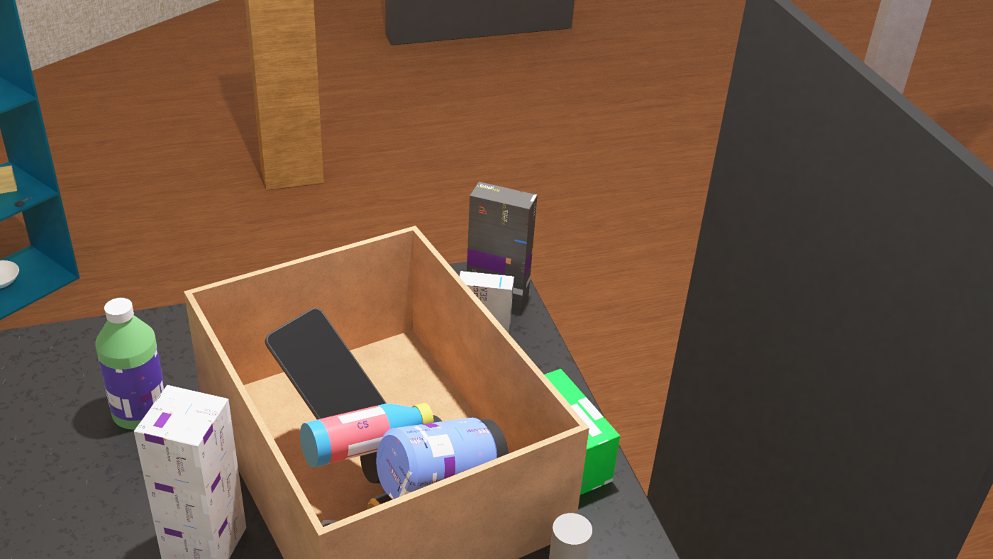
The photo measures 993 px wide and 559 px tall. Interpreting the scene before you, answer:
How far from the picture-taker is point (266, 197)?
3.131 metres

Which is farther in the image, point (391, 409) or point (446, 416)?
point (446, 416)

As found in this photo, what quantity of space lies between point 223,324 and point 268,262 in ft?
5.220

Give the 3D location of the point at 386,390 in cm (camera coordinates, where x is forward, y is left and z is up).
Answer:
(141.1, 14.1, -14.1)

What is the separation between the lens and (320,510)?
125.3cm

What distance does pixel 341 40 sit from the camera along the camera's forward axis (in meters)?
3.927

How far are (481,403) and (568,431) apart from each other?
0.243 m

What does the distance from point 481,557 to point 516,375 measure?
0.204 m

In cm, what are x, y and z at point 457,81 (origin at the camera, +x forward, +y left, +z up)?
(372.5, 13.2, 66.5)

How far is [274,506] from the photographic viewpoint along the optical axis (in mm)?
1168

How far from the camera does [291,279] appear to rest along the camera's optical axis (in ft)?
4.419

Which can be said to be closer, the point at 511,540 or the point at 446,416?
the point at 511,540

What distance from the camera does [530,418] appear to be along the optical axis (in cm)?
124.8

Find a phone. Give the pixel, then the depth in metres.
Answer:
(321, 366), 1.236 metres

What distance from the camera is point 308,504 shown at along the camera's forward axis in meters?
1.046

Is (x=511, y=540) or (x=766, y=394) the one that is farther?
(x=766, y=394)

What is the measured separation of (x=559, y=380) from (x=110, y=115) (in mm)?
2548

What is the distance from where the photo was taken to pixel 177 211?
3056 mm
